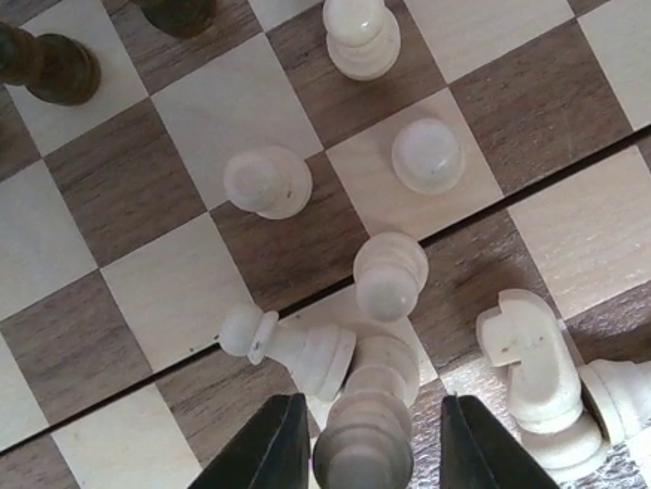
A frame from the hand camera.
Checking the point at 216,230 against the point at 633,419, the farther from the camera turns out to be the point at 216,230.
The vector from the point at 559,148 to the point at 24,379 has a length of 13.8 cm.
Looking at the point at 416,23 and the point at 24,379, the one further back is the point at 24,379.
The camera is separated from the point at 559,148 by 12.2 cm.
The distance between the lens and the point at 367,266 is 11.1 cm.
